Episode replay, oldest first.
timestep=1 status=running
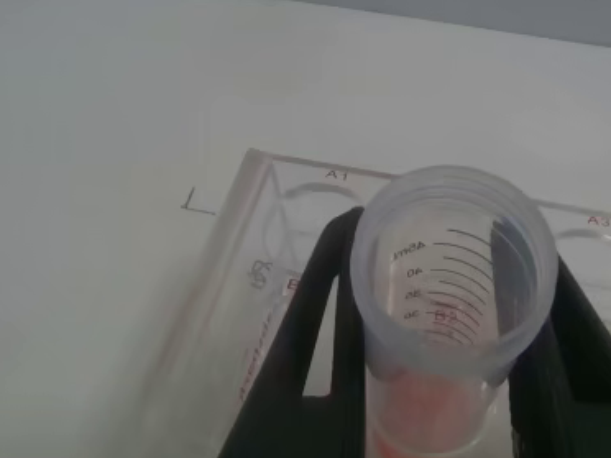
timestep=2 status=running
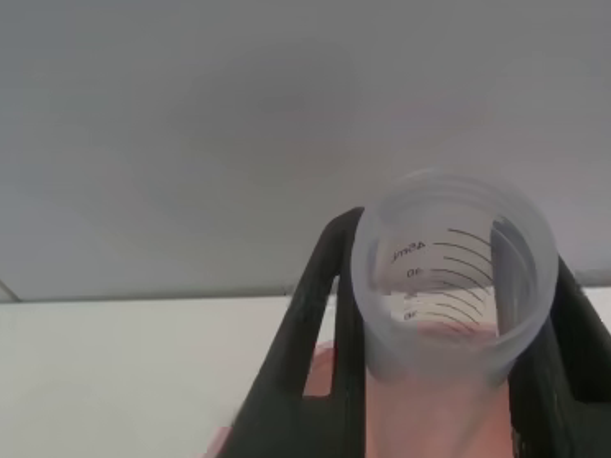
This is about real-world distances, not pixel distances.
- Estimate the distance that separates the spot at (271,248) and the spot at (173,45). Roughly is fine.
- ~11 cm
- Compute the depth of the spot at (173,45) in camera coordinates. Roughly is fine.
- ~19 cm
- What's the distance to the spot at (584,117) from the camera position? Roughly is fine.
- ~19 cm
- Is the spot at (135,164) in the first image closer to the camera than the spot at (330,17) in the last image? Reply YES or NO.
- NO
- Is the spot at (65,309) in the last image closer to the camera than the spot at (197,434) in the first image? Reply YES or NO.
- NO
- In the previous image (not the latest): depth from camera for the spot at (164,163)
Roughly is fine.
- ~26 cm
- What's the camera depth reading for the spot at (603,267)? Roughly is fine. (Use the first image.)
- ~20 cm
